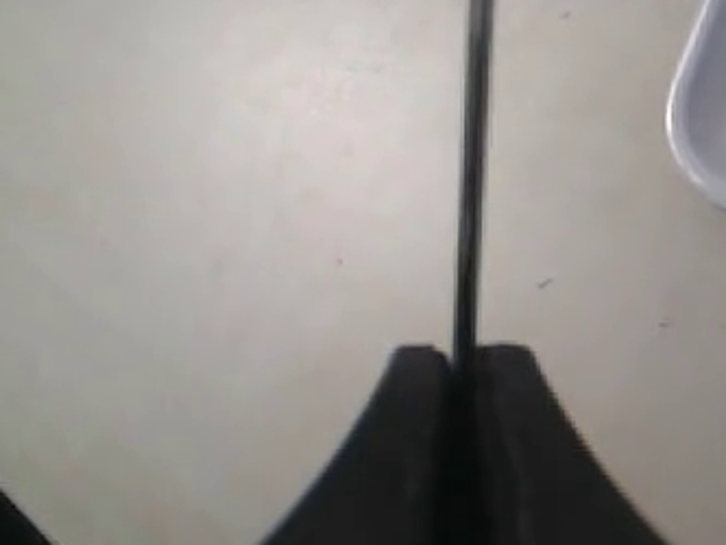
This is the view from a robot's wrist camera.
<question>camera to the spot at (594, 116) distance pls
Roughly is fine. Answer in a sentence.</question>
<answer>The spot at (594, 116) is at a depth of 322 millimetres.</answer>
<question>what is distance of the spot at (201, 378) to the camera
Roughly is fine. Answer in a sentence.</question>
<answer>The camera is separated from the spot at (201, 378) by 387 millimetres.</answer>
<question>Give me the range from the camera to the spot at (526, 131). Roughly is fine. Answer in a sentence.</question>
<answer>The camera is separated from the spot at (526, 131) by 335 millimetres.</answer>
<question>How far away does the spot at (369, 20) sit from the point where this was shot? Roughly is fine. Answer in a sentence.</question>
<answer>Relative to the camera, the spot at (369, 20) sits at a depth of 383 millimetres.</answer>
<question>Give the depth of the spot at (168, 210) relative to the camera. Roughly is fine. Answer in a sentence.</question>
<answer>The scene depth at the spot at (168, 210) is 417 millimetres.</answer>
